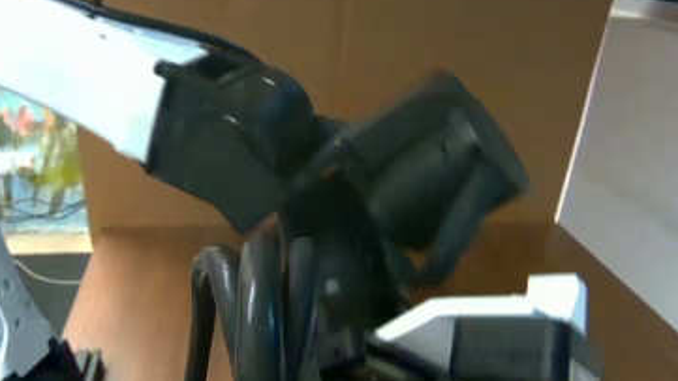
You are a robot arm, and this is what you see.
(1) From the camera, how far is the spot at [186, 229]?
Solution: Roughly 1006 mm from the viewpoint.
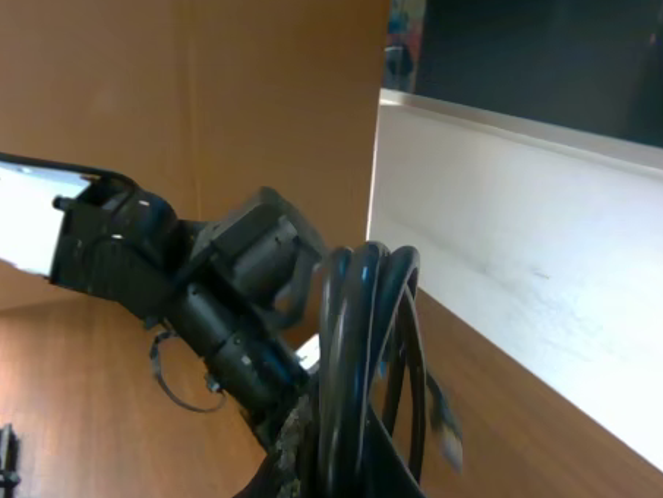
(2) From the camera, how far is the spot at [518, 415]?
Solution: Roughly 700 mm from the viewpoint.
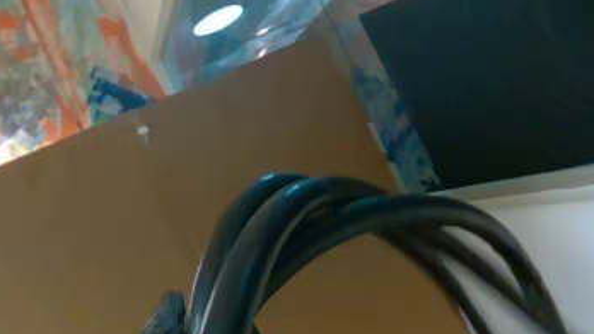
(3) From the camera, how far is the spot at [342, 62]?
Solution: Roughly 1131 mm from the viewpoint.
